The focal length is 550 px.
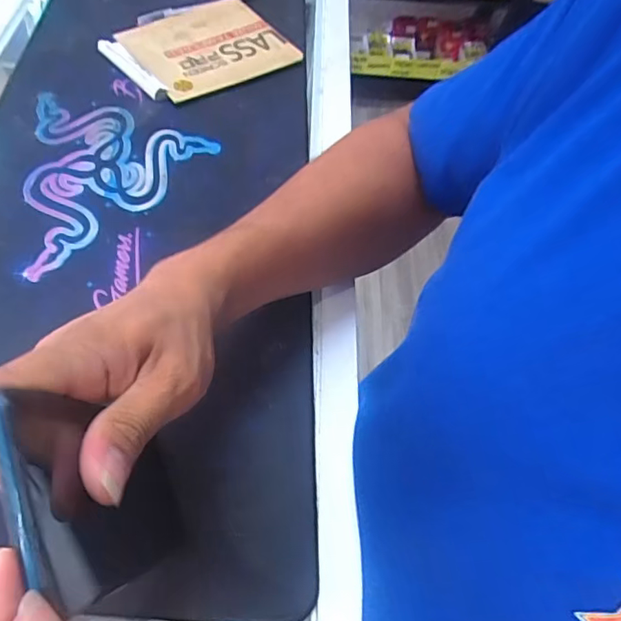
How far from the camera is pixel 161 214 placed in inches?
17.54

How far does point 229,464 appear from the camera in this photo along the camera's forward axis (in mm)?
327

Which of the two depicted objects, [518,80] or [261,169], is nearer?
[518,80]

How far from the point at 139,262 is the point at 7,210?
123 mm

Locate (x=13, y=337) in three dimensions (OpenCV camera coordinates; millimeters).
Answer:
(-208, 19, 357)

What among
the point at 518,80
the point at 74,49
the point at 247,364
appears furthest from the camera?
the point at 74,49

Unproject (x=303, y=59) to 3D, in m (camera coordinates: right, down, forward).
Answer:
(-0.011, -0.266, 0.591)

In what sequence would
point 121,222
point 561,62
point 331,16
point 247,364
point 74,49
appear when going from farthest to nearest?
point 331,16 > point 74,49 > point 121,222 > point 247,364 > point 561,62

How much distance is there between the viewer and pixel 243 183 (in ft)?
1.56

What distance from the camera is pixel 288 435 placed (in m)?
0.35

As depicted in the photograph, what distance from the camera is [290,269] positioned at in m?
0.35

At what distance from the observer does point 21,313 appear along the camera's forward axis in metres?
0.37

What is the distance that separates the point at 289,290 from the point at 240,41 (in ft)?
1.21

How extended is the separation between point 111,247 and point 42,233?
0.06 metres

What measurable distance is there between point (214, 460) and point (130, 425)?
122 mm

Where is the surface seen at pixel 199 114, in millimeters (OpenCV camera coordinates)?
(-109, -189, 521)

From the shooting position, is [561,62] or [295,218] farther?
[295,218]

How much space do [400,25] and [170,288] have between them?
7.687ft

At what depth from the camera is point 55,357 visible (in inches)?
8.03

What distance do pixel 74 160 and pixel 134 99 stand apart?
103 millimetres

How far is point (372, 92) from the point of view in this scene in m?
2.31

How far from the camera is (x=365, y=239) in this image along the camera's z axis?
387mm

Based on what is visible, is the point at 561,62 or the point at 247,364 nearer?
the point at 561,62
